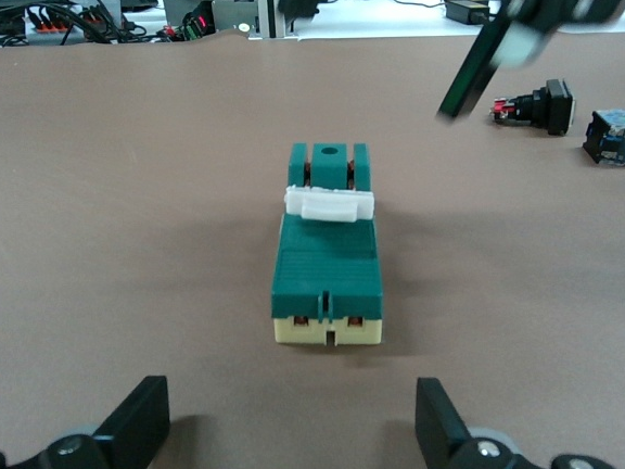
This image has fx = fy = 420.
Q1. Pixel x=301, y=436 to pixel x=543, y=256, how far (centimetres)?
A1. ~15.7cm

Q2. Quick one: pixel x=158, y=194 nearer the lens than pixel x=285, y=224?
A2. No

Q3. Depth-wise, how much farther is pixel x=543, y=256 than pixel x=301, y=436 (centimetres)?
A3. ~7.6cm

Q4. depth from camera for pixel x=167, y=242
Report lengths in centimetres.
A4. ~23.5cm

